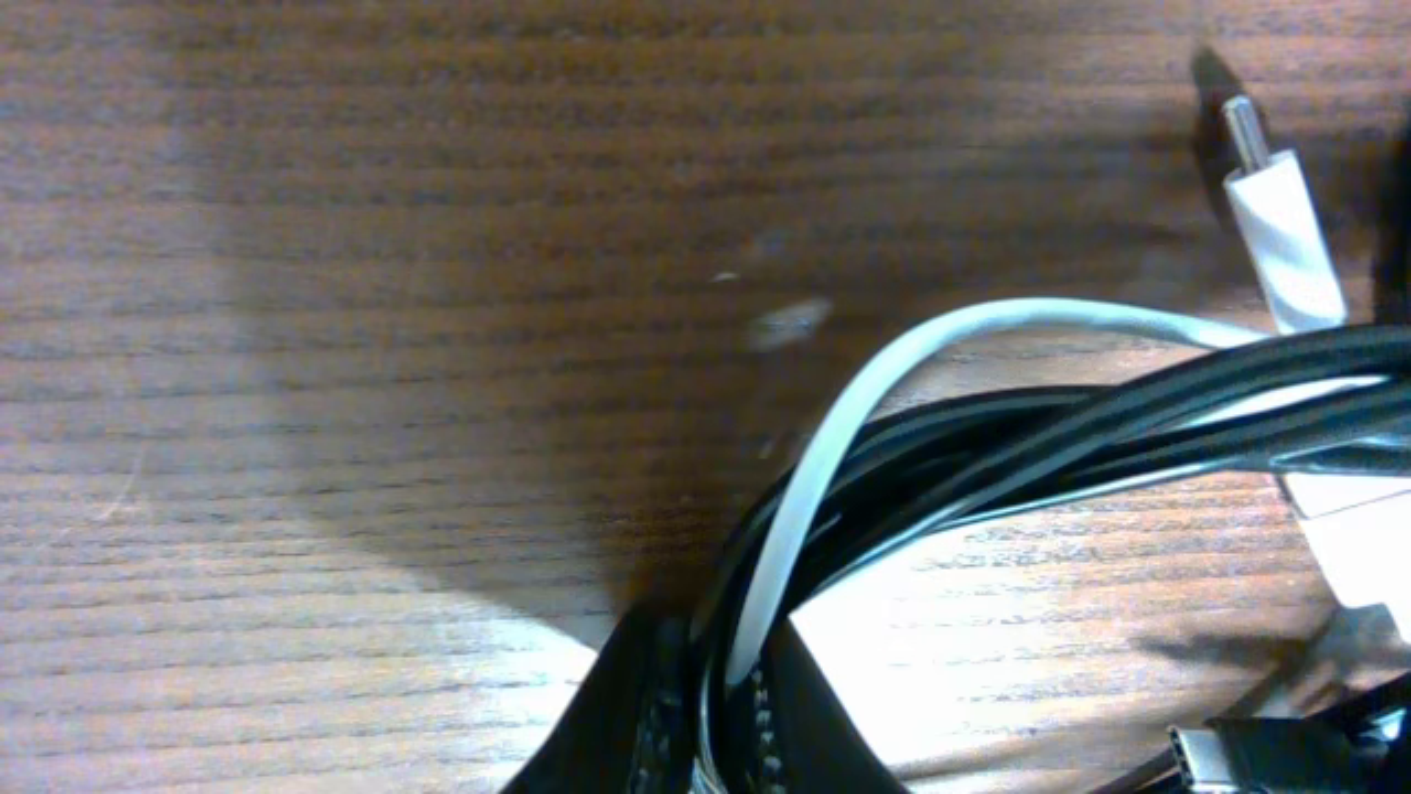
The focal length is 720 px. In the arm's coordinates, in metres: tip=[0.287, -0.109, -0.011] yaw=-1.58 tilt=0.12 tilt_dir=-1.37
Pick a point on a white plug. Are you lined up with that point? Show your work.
White plug: pixel (1354, 508)
Where the gripper would land: (705, 651)
Gap right in the picture ≈ 0.085 m
Gap up in the picture ≈ 0.020 m
Picture right, in the arm's axes = (cos(yaw), sin(yaw)) = (cos(-1.58), sin(-1.58)) = (-0.009, -1.000)
Picture up, in the arm's axes = (-sin(yaw), cos(yaw)) = (1.000, -0.009)
Move = gap right × picture right + gap up × picture up = 0.085 × (-0.009, -1.000) + 0.020 × (1.000, -0.009) = (0.019, -0.085) m
Target = tip + move = (0.287, -0.109) + (0.019, -0.085) = (0.306, -0.194) m
Distance to move = √(0.019² + (-0.085)²) = 0.087 m
Lined up (within 0.02 m)? 0.087 ≥ 0.02, so no
